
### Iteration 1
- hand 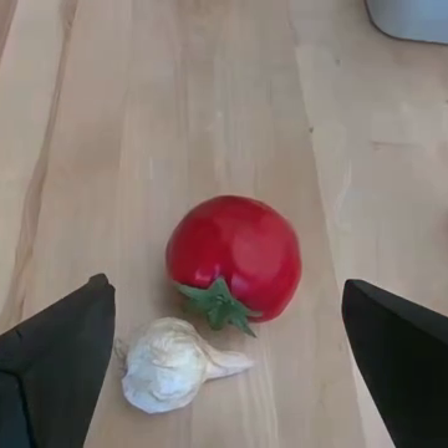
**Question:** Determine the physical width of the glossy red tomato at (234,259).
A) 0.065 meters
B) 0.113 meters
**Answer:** A


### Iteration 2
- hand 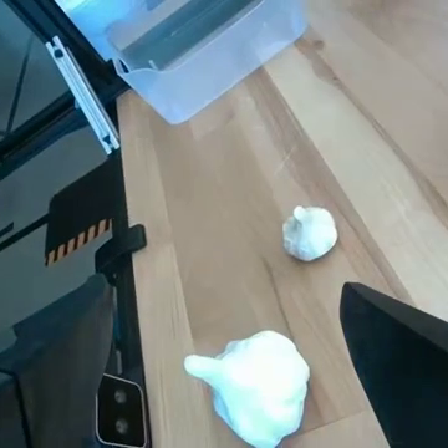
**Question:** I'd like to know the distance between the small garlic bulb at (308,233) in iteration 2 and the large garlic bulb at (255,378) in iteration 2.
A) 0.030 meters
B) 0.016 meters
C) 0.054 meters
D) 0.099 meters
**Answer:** D

